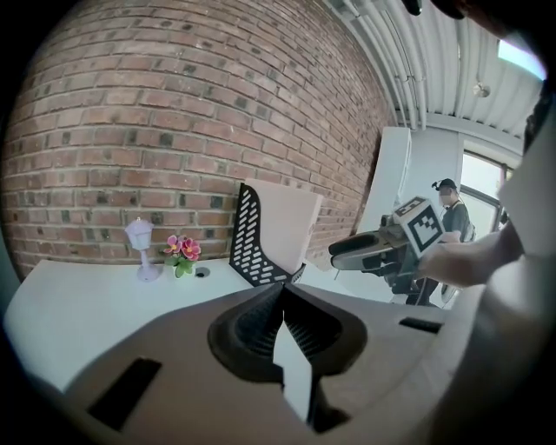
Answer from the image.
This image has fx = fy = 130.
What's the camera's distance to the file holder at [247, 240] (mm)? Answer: Roughly 407 millimeters from the viewpoint.
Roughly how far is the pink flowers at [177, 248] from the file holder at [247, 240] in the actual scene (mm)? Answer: About 201 millimeters.
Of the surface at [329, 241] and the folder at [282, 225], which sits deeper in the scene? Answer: The farther one is the surface at [329, 241].
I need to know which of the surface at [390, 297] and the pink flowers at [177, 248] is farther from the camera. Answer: The farther one is the surface at [390, 297].
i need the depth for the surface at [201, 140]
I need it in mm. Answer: Around 323 millimeters.
